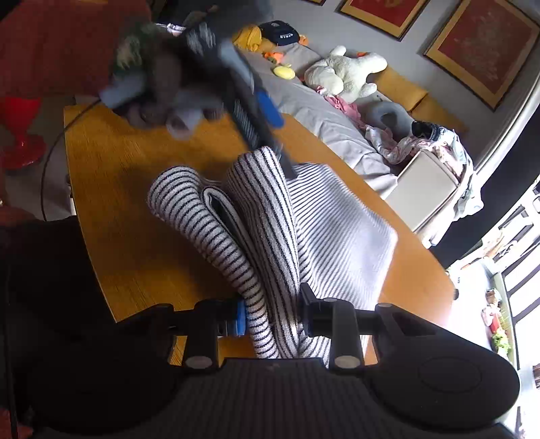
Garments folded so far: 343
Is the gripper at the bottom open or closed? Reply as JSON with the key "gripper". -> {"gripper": "closed"}
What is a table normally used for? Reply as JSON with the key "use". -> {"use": "holding things on a flat surface"}
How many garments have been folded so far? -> 343 garments
Using depth, how far is the striped garment near [338, 230] from the table near [128, 220]? -> 0.21 m.
Looking at this photo, what's the depth of the table near [128, 220]? -> 0.20 m.
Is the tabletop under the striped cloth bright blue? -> No, the tabletop is an orange-brown wood colour.
